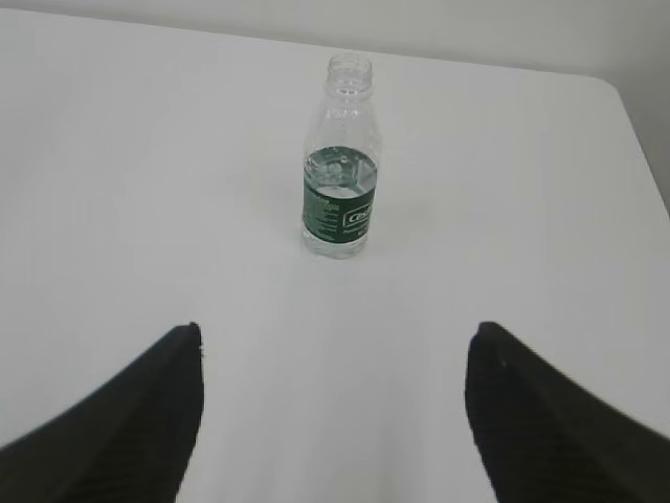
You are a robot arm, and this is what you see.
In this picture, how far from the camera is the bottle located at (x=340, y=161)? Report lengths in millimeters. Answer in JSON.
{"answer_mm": 369}

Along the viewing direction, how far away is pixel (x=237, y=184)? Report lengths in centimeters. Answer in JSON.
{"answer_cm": 49.4}

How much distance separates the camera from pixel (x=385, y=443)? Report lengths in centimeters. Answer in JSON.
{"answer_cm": 34.9}

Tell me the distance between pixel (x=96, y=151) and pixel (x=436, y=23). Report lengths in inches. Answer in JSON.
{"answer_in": 16.6}

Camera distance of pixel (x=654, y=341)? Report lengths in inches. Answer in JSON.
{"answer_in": 16.2}

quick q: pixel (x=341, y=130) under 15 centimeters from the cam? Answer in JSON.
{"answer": false}

